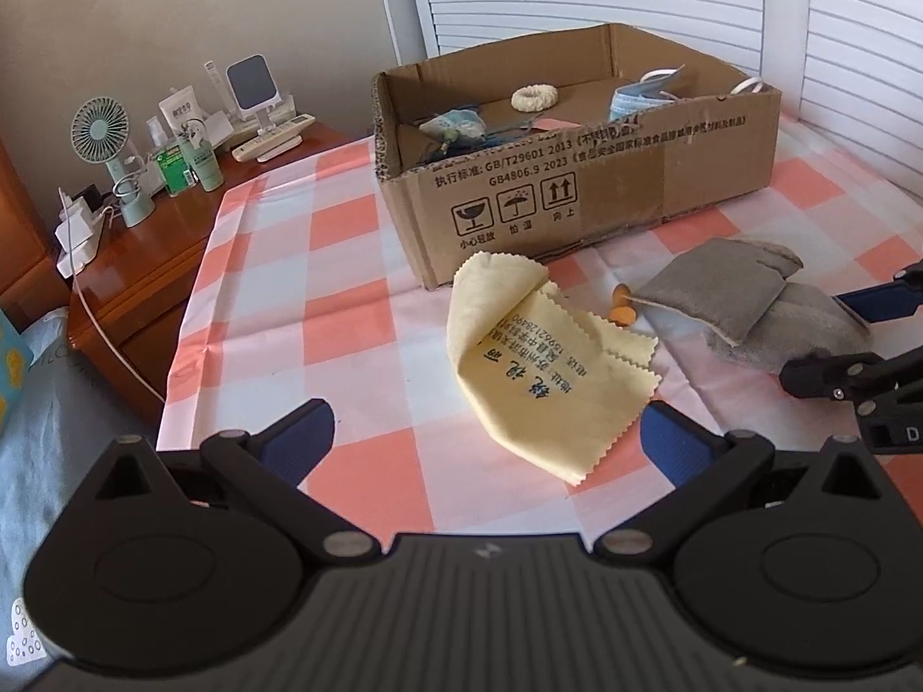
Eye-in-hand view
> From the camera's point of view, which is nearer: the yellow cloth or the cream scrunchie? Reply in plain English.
Of the yellow cloth and the cream scrunchie, the camera is closer to the yellow cloth.
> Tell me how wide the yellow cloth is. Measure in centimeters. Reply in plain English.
To grasp the yellow cloth, the gripper must open about 9.7 centimetres.
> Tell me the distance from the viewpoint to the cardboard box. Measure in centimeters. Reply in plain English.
The distance from the camera to the cardboard box is 25.0 centimetres.
